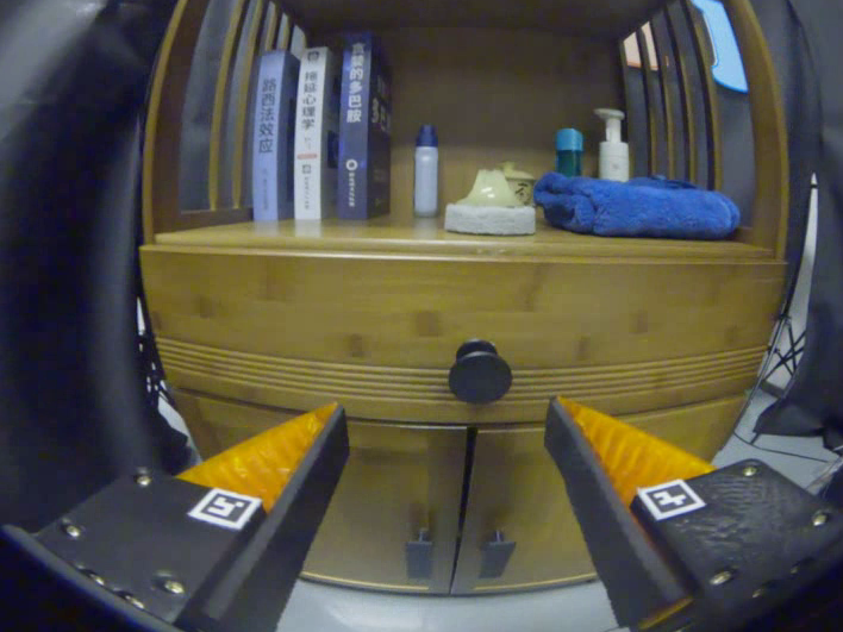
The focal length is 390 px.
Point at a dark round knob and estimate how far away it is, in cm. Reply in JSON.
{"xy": [478, 373], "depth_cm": 24.0}
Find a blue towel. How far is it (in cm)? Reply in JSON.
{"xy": [642, 206], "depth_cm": 29.8}
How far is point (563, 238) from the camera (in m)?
0.294
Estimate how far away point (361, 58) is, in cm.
39.3
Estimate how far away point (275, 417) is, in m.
0.277
